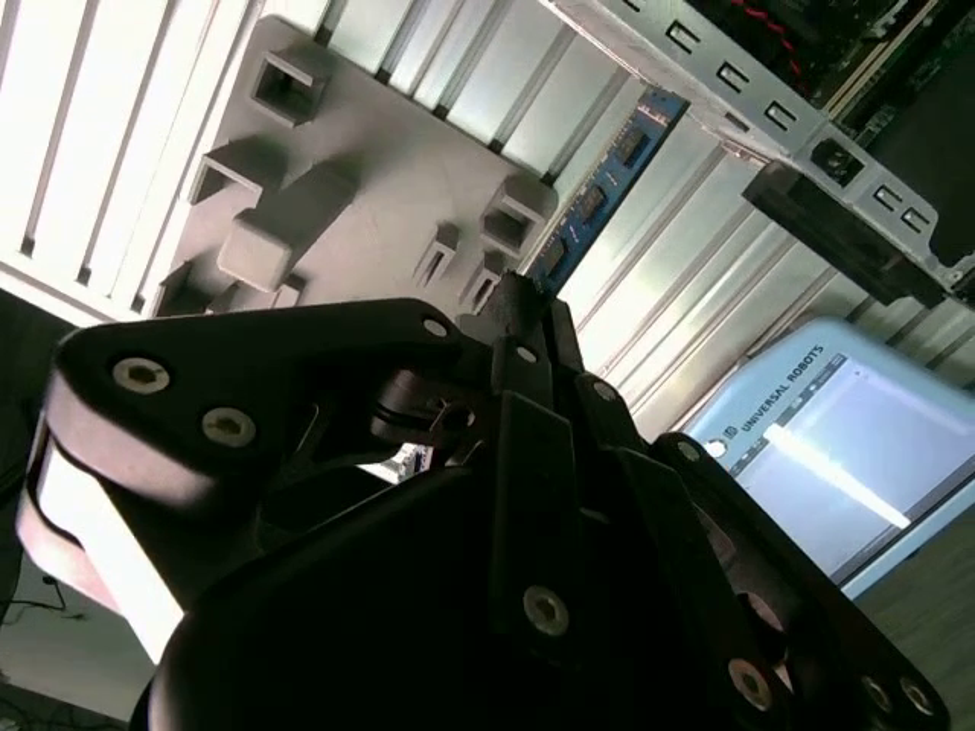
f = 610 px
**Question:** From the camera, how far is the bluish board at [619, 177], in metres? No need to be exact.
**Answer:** Around 0.15 metres.

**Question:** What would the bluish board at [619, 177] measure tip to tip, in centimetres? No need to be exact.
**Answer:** Probably 6 centimetres.

